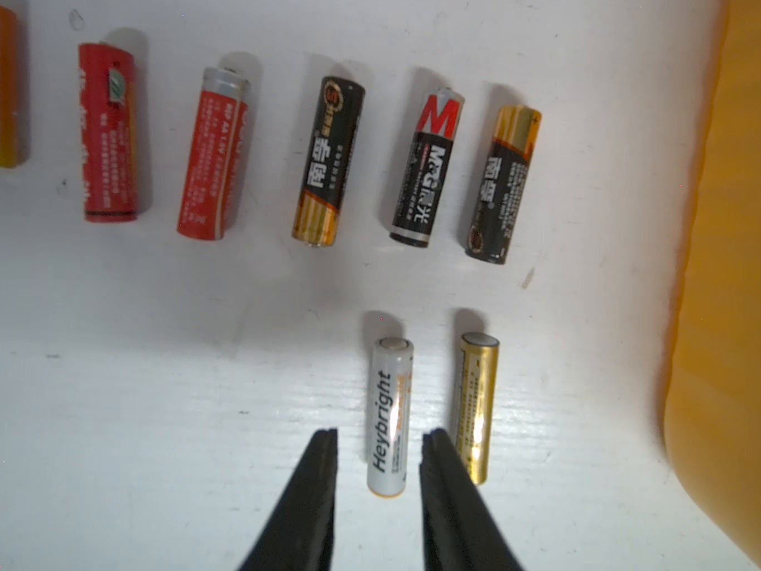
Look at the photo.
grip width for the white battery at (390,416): 1.4 cm
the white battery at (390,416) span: 5.2 cm
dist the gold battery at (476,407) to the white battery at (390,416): 3.0 cm
